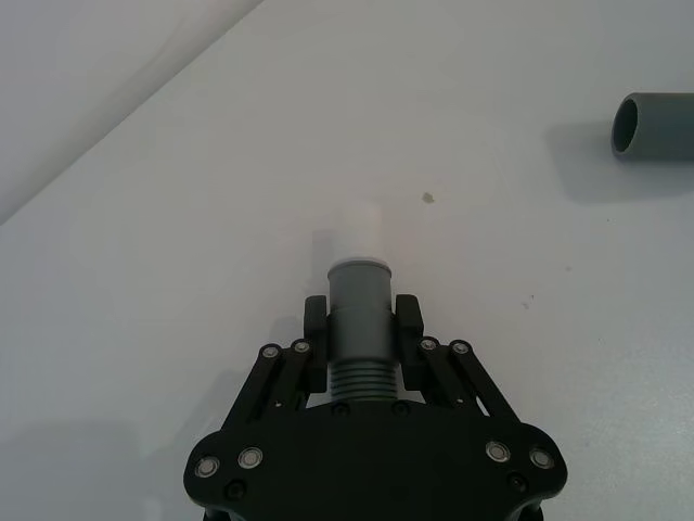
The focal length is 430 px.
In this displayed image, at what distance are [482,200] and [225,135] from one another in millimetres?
129

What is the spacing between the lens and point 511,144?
0.217 metres

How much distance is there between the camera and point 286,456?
0.094 metres

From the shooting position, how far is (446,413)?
107 millimetres

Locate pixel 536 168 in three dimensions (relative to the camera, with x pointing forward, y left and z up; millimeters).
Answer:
(210, -94, 46)

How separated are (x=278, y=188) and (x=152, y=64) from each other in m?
0.123

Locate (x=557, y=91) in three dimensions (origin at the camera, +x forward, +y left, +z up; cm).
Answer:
(23.8, -11.9, 9.6)

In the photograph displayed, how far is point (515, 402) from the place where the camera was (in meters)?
0.157

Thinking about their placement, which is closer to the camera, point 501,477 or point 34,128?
point 501,477

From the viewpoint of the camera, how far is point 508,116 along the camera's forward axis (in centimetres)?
22.6

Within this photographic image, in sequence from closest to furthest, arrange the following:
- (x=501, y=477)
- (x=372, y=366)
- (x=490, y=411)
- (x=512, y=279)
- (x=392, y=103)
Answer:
(x=501, y=477) < (x=490, y=411) < (x=372, y=366) < (x=512, y=279) < (x=392, y=103)

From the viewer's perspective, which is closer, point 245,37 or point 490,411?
point 490,411

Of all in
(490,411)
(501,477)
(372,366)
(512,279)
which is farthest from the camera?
(512,279)

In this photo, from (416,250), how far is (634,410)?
10.2cm

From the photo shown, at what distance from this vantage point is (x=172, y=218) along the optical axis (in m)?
0.188

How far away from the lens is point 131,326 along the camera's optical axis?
16.4 cm

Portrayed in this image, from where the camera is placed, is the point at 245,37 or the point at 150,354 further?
the point at 245,37

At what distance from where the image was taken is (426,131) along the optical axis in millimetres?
218

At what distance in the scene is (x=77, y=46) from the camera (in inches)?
8.84

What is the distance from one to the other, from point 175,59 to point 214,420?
0.212m

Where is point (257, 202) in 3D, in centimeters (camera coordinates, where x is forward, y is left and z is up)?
(19.3, 4.0, 2.7)

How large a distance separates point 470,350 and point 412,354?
19 millimetres

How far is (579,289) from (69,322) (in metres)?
0.207
